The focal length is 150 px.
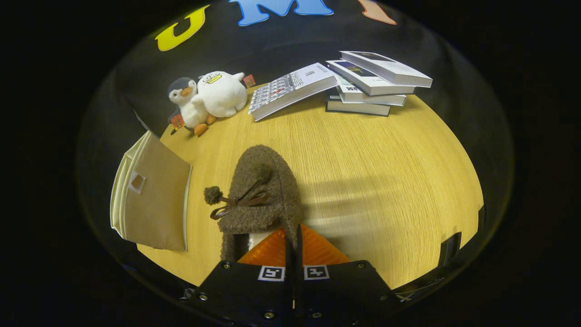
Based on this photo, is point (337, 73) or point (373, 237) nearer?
point (373, 237)

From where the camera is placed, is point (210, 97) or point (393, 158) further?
point (210, 97)

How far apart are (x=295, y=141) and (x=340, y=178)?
5.16 inches

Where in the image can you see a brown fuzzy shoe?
(261, 195)

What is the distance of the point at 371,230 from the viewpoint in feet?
0.63

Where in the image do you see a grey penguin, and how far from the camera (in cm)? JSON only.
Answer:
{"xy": [184, 102], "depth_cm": 32.8}

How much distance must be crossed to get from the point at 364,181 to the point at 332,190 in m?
0.06

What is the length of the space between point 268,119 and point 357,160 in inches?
10.00

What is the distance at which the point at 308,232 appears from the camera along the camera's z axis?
0.13 metres

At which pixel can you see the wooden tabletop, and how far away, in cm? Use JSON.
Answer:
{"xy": [385, 181], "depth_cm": 22.2}

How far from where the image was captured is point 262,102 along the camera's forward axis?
13.55 inches

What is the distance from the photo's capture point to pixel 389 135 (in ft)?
0.86

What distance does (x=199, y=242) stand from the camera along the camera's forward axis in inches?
9.49

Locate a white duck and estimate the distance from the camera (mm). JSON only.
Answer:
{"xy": [222, 93], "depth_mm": 353}

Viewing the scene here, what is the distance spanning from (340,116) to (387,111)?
11.8 centimetres

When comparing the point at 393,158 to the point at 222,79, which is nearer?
the point at 393,158

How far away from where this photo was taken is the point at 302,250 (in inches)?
3.84

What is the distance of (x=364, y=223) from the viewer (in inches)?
7.95

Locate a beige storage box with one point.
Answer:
(151,200)

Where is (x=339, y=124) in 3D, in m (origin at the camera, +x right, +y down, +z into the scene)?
(0.098, -0.113, 0.306)

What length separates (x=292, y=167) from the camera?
282 millimetres

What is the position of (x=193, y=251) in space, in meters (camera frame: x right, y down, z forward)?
(-0.236, 0.218, 0.231)

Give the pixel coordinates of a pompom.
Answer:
(212, 195)
